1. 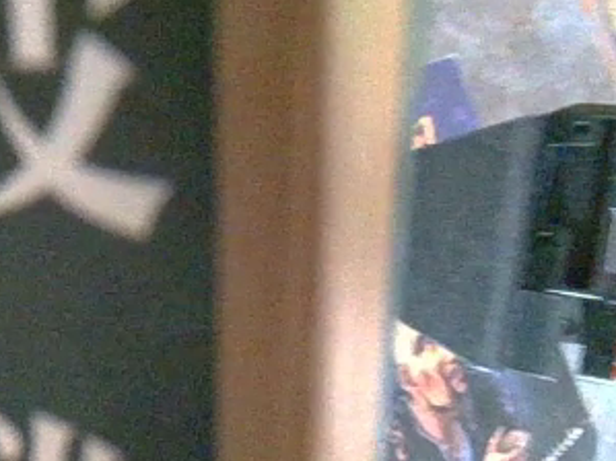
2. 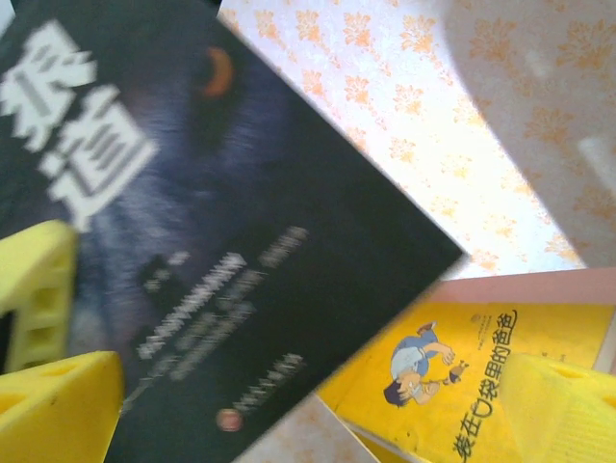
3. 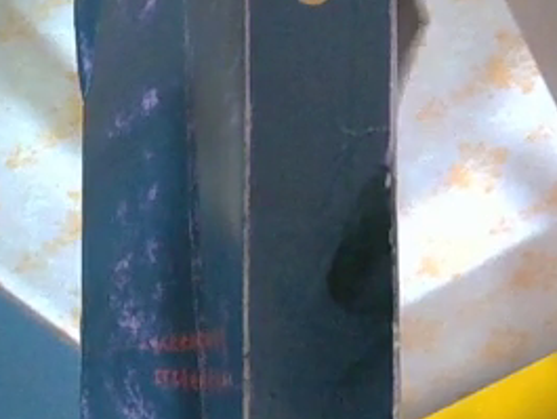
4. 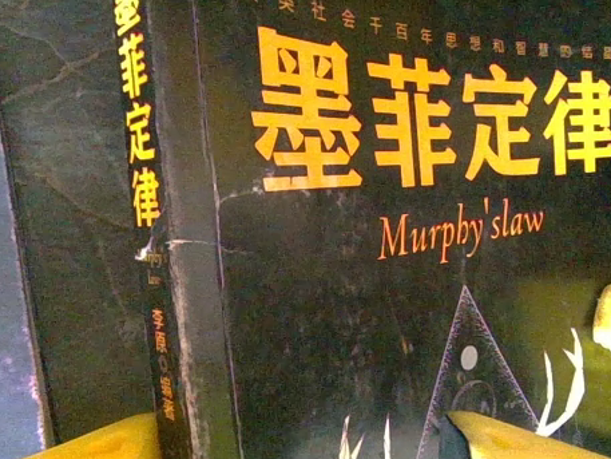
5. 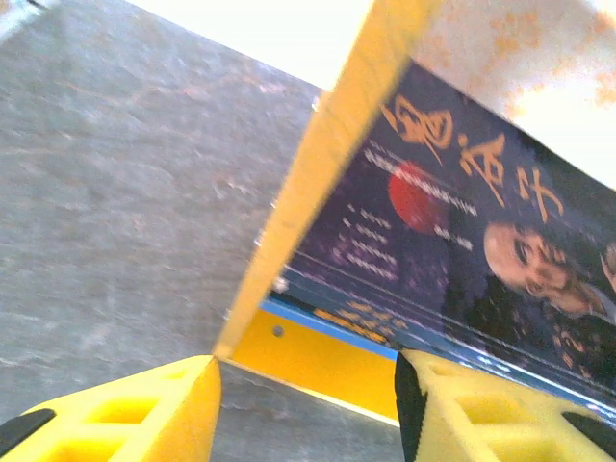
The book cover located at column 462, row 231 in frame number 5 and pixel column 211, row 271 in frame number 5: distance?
0.225 m
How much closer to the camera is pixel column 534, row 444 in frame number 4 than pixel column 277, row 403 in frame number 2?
0.031 m
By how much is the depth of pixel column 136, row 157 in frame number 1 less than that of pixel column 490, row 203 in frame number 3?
0.618 m
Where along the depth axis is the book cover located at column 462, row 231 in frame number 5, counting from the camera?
0.189 m
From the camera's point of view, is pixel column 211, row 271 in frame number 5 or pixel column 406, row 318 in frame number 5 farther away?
Pixel column 211, row 271 in frame number 5
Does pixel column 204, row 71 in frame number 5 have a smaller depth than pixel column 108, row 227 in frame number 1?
No
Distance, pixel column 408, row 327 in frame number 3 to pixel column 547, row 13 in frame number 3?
0.535 m
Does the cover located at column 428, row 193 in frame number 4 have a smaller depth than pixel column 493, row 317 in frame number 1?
Yes
